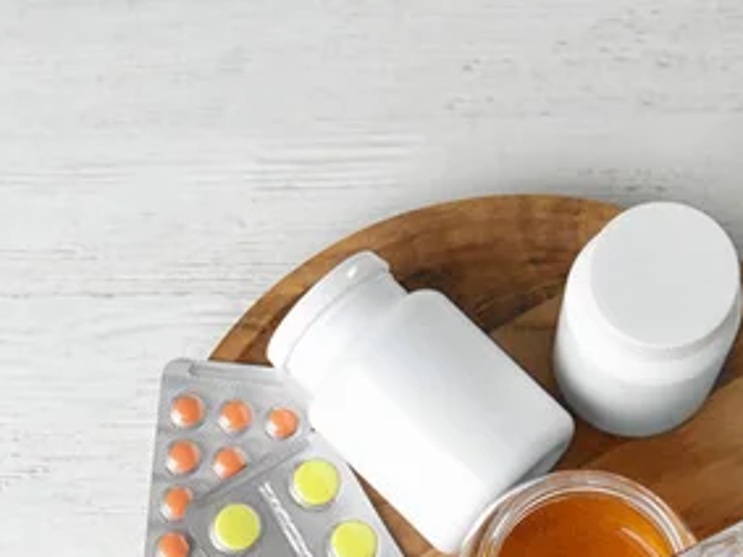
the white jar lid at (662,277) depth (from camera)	64.2 cm.
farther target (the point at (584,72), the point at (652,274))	The point at (584,72).
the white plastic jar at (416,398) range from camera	65.9 cm.
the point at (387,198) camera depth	73.9 cm.
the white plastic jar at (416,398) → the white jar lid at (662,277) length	6.5 cm.
